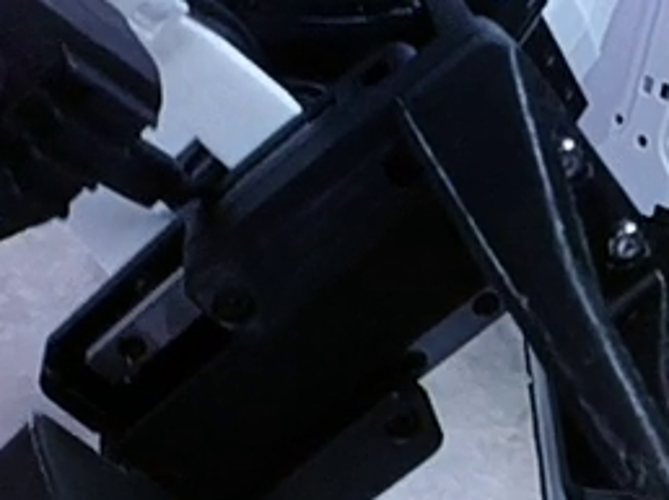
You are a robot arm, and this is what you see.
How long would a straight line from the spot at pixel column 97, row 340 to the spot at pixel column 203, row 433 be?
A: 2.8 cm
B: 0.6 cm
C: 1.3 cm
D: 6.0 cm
A
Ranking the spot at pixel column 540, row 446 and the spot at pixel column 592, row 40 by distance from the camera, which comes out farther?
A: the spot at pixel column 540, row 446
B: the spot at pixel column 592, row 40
A
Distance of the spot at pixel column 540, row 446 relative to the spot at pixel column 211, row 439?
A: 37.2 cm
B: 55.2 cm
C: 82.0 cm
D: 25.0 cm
A
